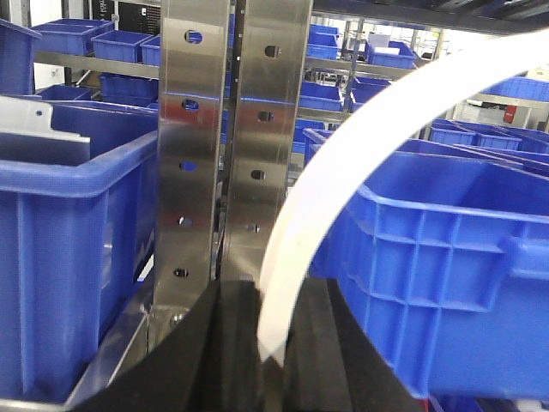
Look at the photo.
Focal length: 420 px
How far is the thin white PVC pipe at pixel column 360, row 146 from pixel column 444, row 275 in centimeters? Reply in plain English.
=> Straight-line distance, the thin white PVC pipe at pixel column 360, row 146 to pixel column 444, row 275: 27.5 cm.
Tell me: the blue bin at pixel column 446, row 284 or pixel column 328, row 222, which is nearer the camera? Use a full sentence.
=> Of the blue bin at pixel column 446, row 284 and pixel column 328, row 222, the lower depth value goes to pixel column 328, row 222.
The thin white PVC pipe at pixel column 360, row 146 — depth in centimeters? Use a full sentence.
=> The distance from the camera to the thin white PVC pipe at pixel column 360, row 146 is 9.6 cm.
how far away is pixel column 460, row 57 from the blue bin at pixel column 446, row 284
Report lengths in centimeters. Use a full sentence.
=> The actual distance between the blue bin at pixel column 446, row 284 and pixel column 460, row 57 is close to 27.9 cm.
